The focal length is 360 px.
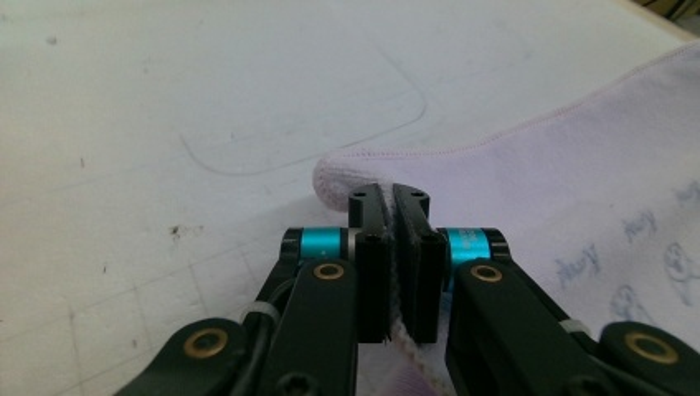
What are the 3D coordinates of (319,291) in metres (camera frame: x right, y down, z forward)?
(-0.006, 0.017, 0.066)

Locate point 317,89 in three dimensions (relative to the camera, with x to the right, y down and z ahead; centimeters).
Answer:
(-2.0, -6.5, 21.6)

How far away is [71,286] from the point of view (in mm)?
126

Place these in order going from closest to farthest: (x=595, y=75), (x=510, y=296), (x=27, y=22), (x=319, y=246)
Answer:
(x=510, y=296) → (x=319, y=246) → (x=27, y=22) → (x=595, y=75)

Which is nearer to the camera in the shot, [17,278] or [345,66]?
[17,278]

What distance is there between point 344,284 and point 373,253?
1.5 centimetres

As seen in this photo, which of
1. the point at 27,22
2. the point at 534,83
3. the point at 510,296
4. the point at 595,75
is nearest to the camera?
the point at 510,296

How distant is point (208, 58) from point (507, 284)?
21.5 centimetres

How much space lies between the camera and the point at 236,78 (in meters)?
0.210

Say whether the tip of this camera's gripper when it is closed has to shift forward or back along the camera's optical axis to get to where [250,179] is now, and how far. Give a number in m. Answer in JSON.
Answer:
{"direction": "forward", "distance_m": 0.054}

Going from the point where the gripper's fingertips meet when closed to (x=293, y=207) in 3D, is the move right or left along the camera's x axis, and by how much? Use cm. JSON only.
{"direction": "left", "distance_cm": 3.5}

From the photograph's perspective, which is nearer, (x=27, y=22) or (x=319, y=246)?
(x=319, y=246)

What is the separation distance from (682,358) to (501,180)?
0.458ft

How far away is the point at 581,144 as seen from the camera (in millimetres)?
200

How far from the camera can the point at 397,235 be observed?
9.5 centimetres

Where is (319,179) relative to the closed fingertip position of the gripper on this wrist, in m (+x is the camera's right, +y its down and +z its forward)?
(-0.024, -0.016, 0.051)

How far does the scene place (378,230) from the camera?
85 mm

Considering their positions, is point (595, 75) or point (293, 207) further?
point (595, 75)

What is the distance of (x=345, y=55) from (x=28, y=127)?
178 millimetres

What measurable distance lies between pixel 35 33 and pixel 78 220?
5.59 inches

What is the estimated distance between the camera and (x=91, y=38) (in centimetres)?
21.1

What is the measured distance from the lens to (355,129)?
200mm

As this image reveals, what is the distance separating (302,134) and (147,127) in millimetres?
77

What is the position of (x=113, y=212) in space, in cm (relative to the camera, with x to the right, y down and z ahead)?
(-9.7, 0.6, 14.6)

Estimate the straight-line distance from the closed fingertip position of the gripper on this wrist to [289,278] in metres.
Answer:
0.043

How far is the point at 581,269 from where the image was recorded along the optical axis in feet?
0.516

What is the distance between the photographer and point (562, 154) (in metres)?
0.196
